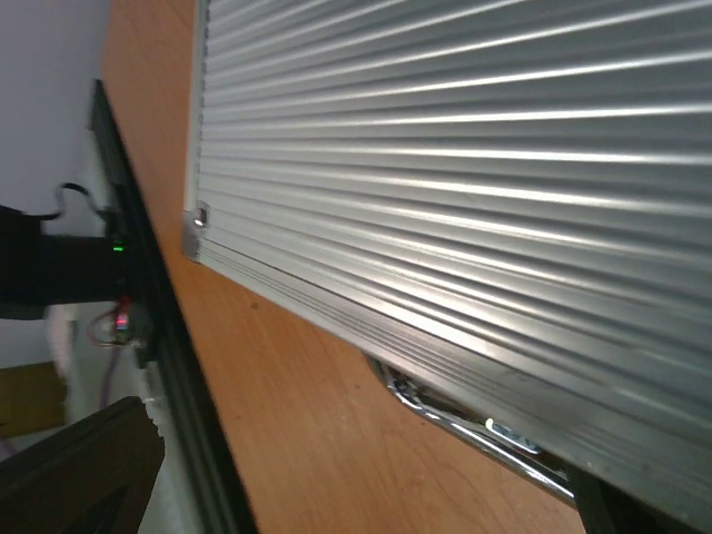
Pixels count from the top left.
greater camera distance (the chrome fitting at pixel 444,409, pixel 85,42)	pixel 85,42
